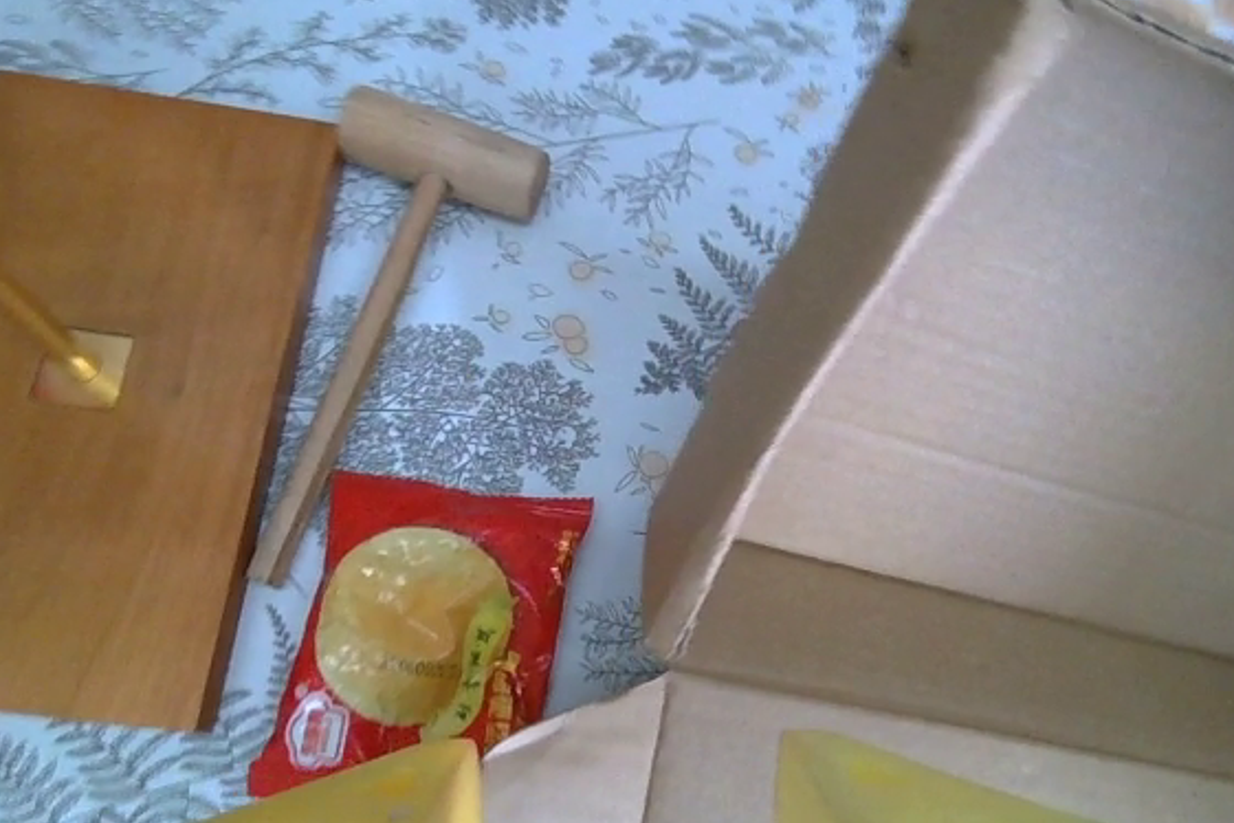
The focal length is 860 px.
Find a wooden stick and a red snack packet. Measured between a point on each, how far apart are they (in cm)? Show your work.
Wooden stick: pixel (355, 368), depth ≈ 28.4 cm
Red snack packet: pixel (438, 604), depth ≈ 26.3 cm
Difference across the image ≈ 8.1 cm
Depth difference = 28.4 - 26.3 = 2.1 cm
Straight-line distance = √(difference across the image² + depth difference²) = √(8.1² + 2.1²) = 8.4 cm
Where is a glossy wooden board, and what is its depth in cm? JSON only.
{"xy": [75, 540], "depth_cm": 25.4}
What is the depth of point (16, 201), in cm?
28.2
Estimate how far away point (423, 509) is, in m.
0.276
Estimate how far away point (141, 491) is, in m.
0.261
